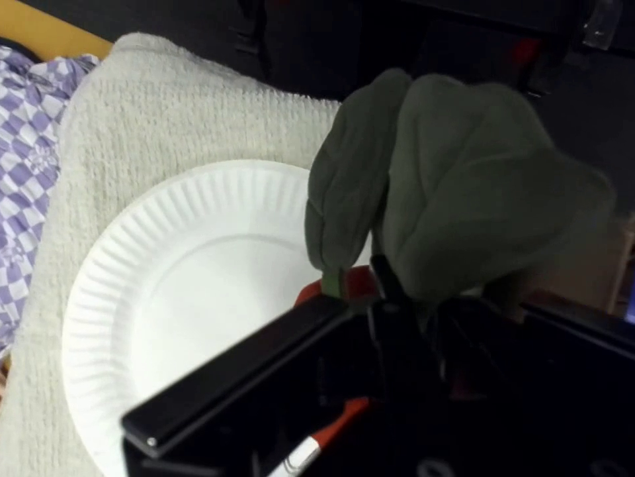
farther from camera: the point at (104,85) or the point at (562,170)?
the point at (104,85)
Quick one: the point at (78,384) or the point at (633,138), which is farther out from the camera?
the point at (633,138)
How far into the scene is the point at (420,250), counting from the camera?
approximately 0.129 meters
How far does the camera sit from the point at (234,363)?
approximately 0.101 meters
camera to the point at (140,53) distance pls
approximately 0.310 meters
distance the point at (234,363) and the point at (633,138)
approximately 1.282 meters
